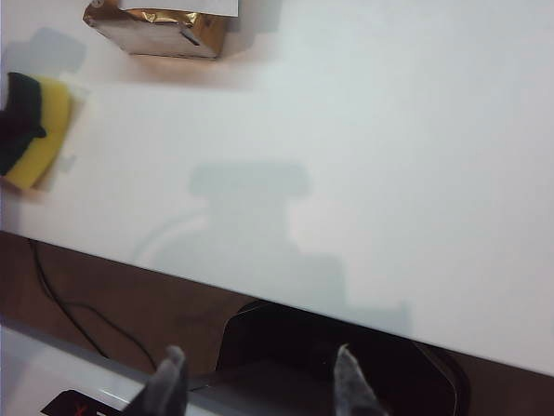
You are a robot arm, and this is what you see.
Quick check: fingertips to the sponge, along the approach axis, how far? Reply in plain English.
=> To be level with the sponge, the gripper must still advance 290mm.
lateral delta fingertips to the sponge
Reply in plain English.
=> Measured left/right from the fingertips, the sponge sits 237mm left.
